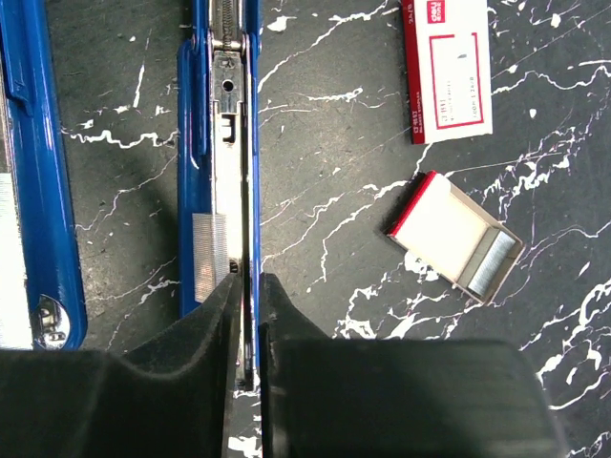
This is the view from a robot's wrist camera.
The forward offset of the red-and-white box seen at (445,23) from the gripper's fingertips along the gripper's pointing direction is 11.2 cm.
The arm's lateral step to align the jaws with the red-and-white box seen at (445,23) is 9.0 cm to the right.
